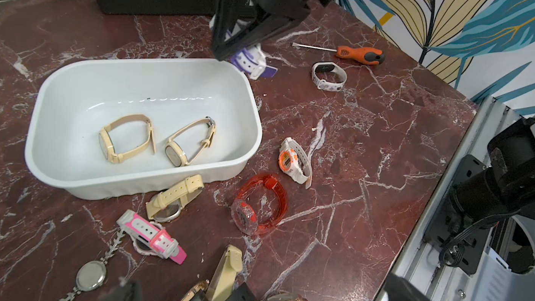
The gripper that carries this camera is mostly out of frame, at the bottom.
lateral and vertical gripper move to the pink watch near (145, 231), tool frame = Left 4.7 in, then down 4.1 in.
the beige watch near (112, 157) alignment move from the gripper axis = Left 7.2 in, then down 2.6 in.
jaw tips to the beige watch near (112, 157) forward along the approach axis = 8.3 in.
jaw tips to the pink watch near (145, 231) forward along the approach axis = 5.2 in.
